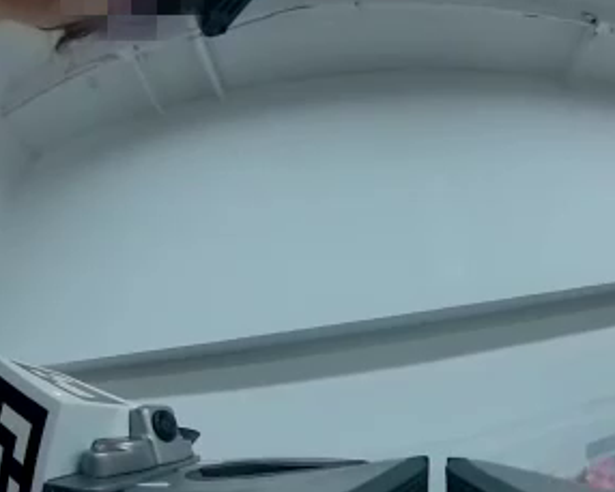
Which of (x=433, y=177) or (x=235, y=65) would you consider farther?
(x=235, y=65)

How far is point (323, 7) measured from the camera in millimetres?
1629

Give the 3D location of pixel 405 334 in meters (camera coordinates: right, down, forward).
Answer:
(0.374, 0.349, 1.221)

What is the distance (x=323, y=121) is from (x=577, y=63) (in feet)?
5.652

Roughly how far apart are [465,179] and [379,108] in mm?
686

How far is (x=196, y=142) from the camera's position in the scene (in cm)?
194.0

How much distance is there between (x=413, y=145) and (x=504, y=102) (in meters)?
0.718

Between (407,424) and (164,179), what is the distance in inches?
66.67

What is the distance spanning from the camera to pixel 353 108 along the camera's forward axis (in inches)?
71.62

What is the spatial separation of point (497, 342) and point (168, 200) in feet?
5.534

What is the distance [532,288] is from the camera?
3.358 ft

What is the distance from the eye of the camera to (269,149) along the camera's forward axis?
1.758 metres

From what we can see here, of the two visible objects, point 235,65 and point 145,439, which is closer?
point 145,439

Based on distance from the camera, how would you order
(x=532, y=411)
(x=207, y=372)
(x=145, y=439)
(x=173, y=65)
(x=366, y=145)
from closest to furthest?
(x=145, y=439)
(x=532, y=411)
(x=207, y=372)
(x=366, y=145)
(x=173, y=65)

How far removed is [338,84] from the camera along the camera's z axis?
197.9 centimetres

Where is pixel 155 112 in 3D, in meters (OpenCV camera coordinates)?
(-1.042, -0.881, 2.239)

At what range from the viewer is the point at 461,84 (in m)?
1.802

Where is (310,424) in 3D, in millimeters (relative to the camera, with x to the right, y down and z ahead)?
(-23, 655, 1136)

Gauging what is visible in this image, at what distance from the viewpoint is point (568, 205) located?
1186 mm

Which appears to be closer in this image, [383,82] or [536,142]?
[536,142]

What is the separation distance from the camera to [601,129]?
1416mm

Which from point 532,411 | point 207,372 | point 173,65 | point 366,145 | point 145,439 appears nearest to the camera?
point 145,439

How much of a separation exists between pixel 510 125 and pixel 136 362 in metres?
2.180
